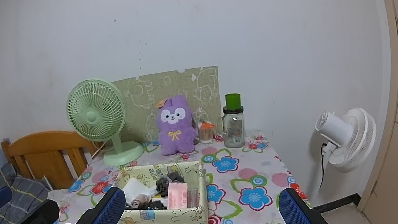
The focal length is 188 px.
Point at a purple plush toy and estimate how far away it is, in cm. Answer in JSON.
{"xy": [175, 126], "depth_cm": 65.4}
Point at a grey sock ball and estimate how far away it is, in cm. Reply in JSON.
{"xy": [162, 183], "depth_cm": 37.5}
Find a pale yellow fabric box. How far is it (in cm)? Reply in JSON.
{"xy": [173, 223], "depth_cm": 29.6}
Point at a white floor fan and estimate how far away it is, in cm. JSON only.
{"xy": [346, 137], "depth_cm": 59.6}
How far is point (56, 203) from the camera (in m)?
0.112
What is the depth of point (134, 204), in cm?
34.7
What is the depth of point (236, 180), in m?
0.493
